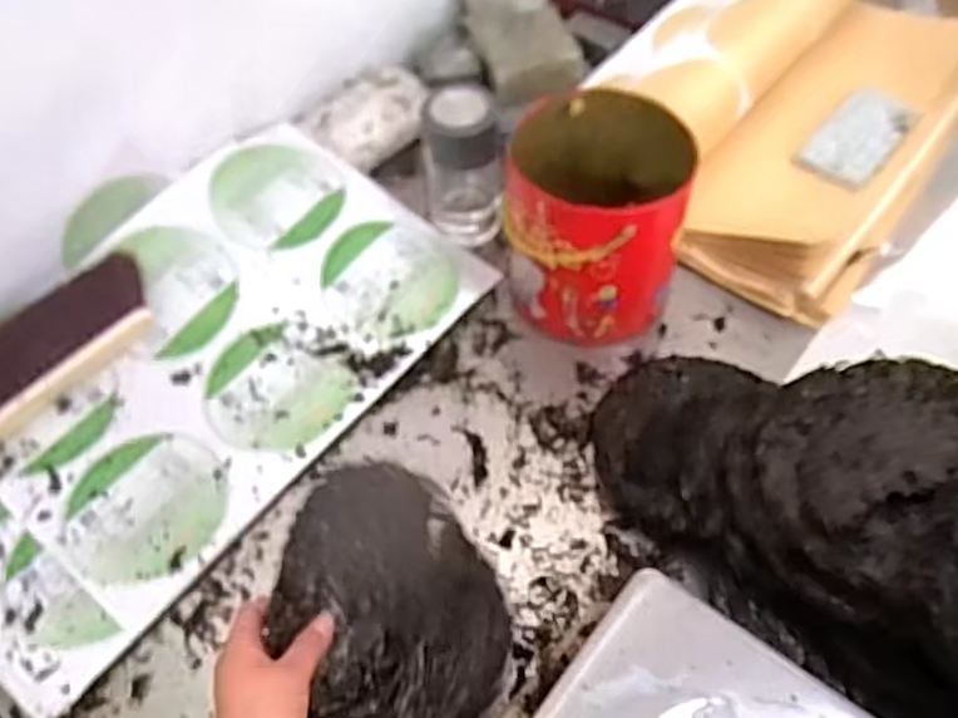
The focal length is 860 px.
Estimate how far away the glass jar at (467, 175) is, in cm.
89.5
